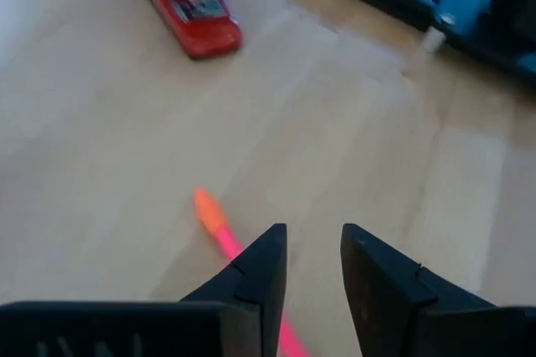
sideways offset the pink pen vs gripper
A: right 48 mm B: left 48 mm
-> B: left 48 mm
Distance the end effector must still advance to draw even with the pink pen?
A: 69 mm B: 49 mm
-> B: 49 mm
